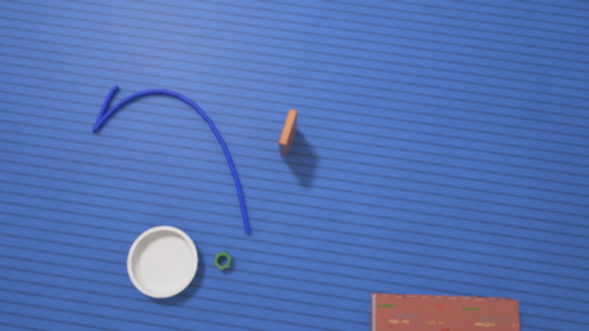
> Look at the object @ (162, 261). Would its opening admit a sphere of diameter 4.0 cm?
yes
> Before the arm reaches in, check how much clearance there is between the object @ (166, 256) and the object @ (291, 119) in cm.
approx. 12.4 cm
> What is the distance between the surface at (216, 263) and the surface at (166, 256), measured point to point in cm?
approx. 5.3 cm
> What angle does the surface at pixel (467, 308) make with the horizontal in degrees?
approx. 0 deg
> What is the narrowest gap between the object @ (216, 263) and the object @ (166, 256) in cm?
approx. 1.6 cm
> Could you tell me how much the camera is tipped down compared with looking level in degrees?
approx. 79 deg
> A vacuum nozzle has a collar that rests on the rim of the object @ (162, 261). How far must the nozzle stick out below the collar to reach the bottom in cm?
approx. 1.1 cm
